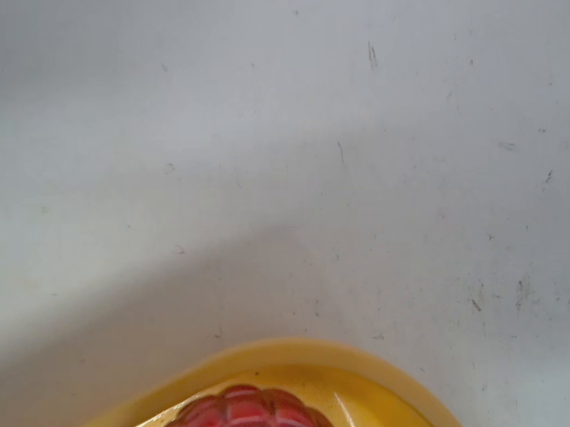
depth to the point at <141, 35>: 157 millimeters.
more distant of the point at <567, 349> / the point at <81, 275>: The point at <567, 349>.
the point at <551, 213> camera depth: 177 millimeters.
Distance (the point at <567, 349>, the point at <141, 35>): 214 millimeters.
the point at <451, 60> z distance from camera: 181 millimeters.
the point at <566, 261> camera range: 175 millimeters.
